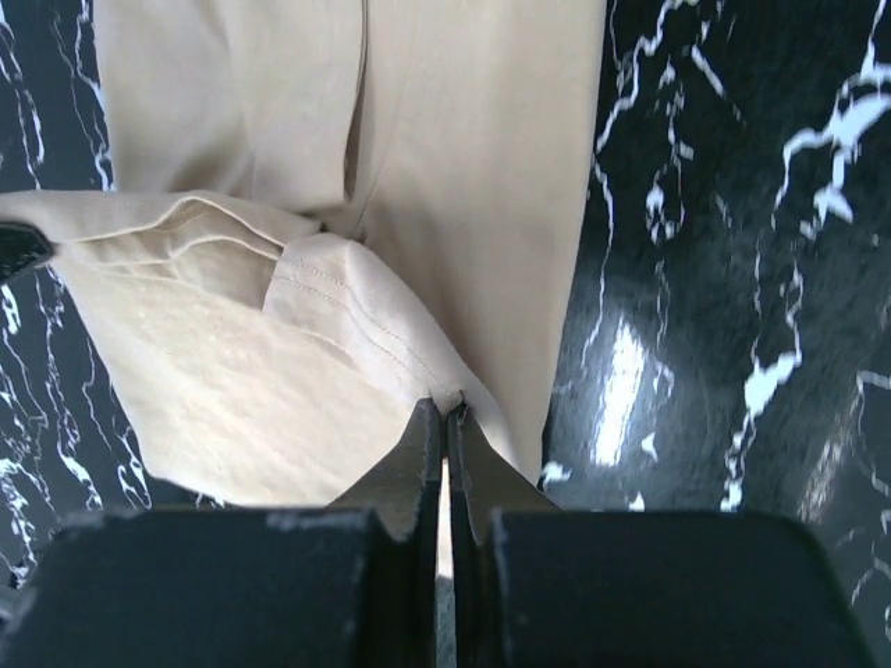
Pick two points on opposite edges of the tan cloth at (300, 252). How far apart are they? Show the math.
True size ≈ 20.3 cm
Endpoints: (60, 252), (574, 252)
Apparent size = 574 − 60 = 514 px
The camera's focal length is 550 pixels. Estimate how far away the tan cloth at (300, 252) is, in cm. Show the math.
Distance = focal length × true size / apparent size = 550 × 20.3 / 514 = 21.7 cm
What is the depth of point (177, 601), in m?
0.031
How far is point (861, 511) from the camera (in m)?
0.218
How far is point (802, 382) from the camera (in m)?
0.208
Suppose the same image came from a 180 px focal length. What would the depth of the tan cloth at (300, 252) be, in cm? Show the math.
Distance = focal length × true size / apparent size = 180 × 20.3 / 514 = 7.1 cm
